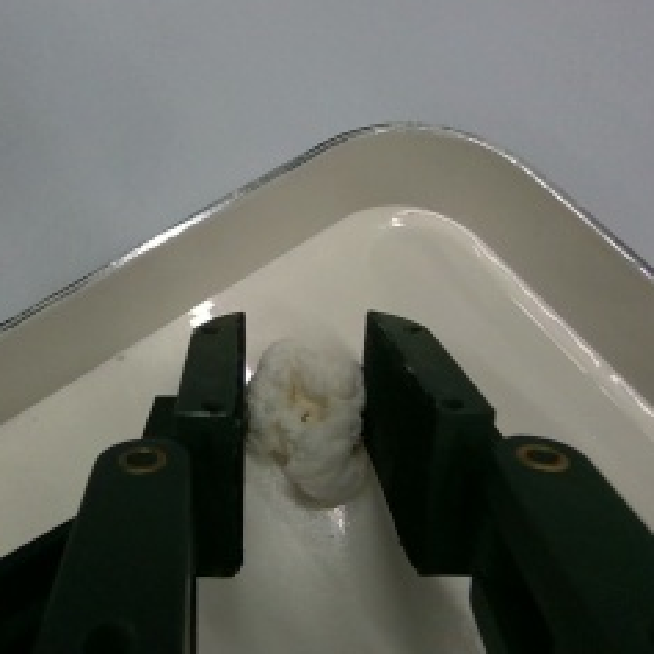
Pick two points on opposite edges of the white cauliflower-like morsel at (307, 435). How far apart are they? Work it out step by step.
Real span ≈ 2.5 cm
Edge pixels: (307, 346), (307, 495)
Span in pixels = 495 - 346 = 149 px
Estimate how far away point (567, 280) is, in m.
0.116
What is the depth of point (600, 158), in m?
0.142
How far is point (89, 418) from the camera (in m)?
0.115
